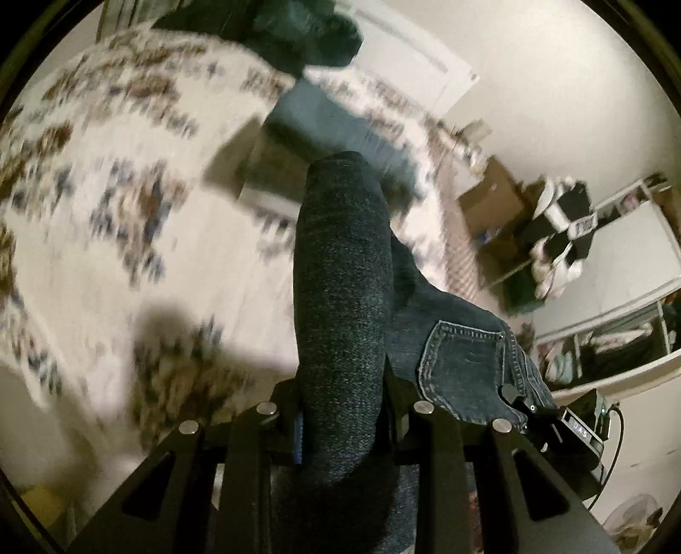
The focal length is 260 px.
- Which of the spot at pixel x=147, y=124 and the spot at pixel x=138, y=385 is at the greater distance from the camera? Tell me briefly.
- The spot at pixel x=147, y=124, by depth.
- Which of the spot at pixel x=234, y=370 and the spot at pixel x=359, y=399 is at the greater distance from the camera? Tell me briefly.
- The spot at pixel x=234, y=370, by depth.
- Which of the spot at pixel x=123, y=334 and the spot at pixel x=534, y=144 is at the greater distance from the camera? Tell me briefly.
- The spot at pixel x=534, y=144, by depth.
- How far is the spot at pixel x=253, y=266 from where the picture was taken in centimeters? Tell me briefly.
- The spot at pixel x=253, y=266 sits about 41.2 centimetres away.
